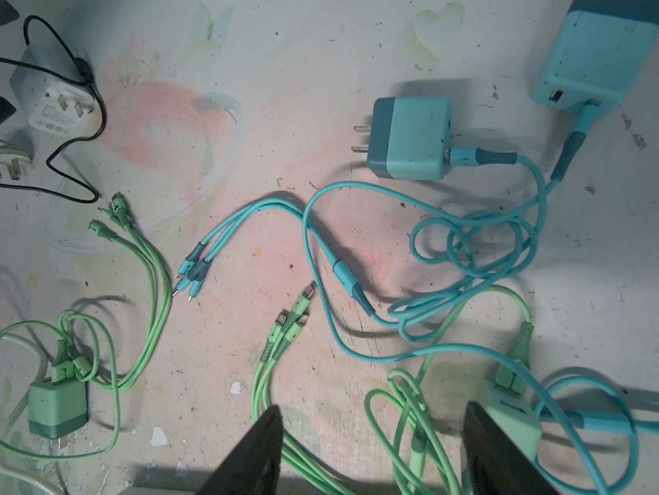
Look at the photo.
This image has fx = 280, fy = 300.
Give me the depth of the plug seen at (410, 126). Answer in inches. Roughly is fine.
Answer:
Roughly 6 inches.
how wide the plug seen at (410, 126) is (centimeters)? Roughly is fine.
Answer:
Roughly 5 centimeters.
